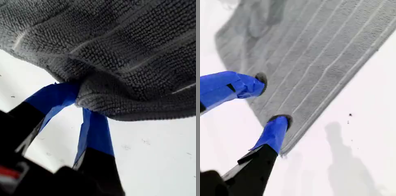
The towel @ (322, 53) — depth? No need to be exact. 237 millimetres
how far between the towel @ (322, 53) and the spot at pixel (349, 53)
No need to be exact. 36 millimetres
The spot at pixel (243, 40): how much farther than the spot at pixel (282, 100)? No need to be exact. 94 millimetres
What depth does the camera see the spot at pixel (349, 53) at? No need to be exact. 215 millimetres
